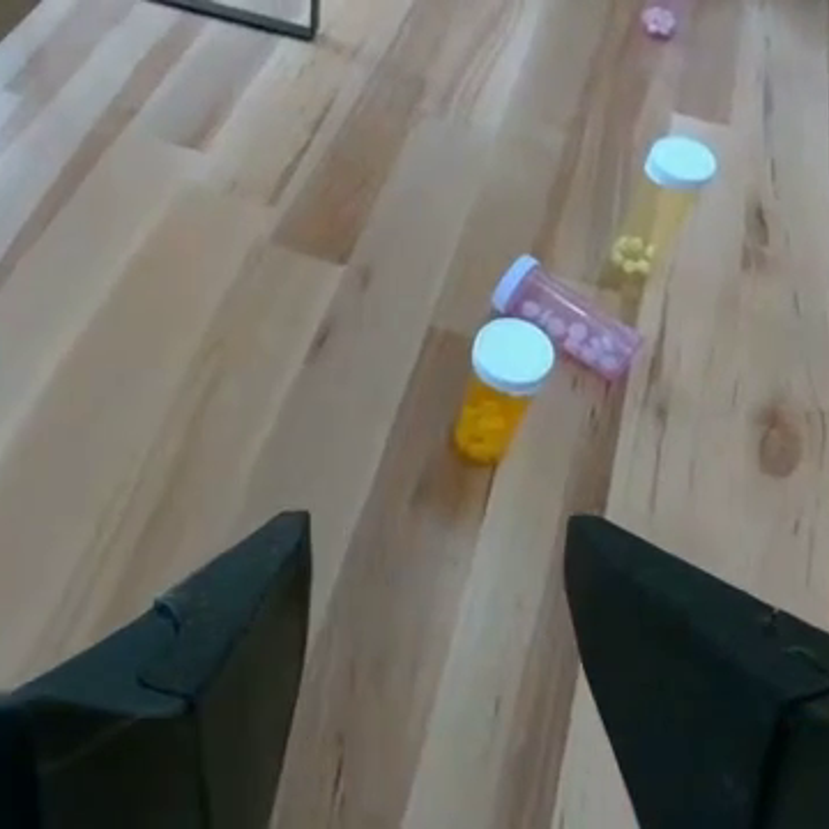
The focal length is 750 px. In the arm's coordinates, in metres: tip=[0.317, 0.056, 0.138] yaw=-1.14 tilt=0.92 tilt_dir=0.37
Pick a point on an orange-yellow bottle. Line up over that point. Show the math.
Orange-yellow bottle: at (510, 346)
Where the gripper would land: (382, 741)
Gap right in the image ≈ 0.038 m
Gap up in the image ≈ 0.114 m
Image right, in the arm's axes = (cos(yaw), sin(yaw)) = (cos(-1.14), sin(-1.14)) = (0.418, -0.909)
Image up, in the arm's axes = (-sin(yaw), cos(yaw)) = (0.909, 0.418)
Move = gap right · image right + gap up · image up = 0.038 · (0.418, -0.909) + 0.114 · (0.909, 0.418) = (0.120, 0.013) m
Goal = tip + move = (0.317, 0.056) + (0.120, 0.013) = (0.437, 0.069) m
Distance to move = √(0.120² + 0.013²) = 0.121 m
Already lined up (within 0.02 m)? 0.121 ≥ 0.02, so no
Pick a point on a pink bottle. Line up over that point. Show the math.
Pink bottle: at (588, 332)
Where the gripper would land: (382, 741)
Gap right in the image ≈ 0.087 m
Gap up in the image ≈ 0.163 m
Image right, in the arm's axes = (cos(yaw), sin(yaw)) = (cos(-1.14), sin(-1.14)) = (0.418, -0.909)
Image up, in the arm's axes = (-sin(yaw), cos(yaw)) = (0.909, 0.418)
Move = gap right · image right + gap up · image up = 0.087 · (0.418, -0.909) + 0.163 · (0.909, 0.418) = (0.185, -0.011) m
Goal = tip + move = (0.317, 0.056) + (0.185, -0.011) = (0.502, 0.045) m
Distance to move = √(0.185² + (-0.011)²) = 0.185 m
Already lined up (within 0.02 m)? 0.185 ≥ 0.02, so no
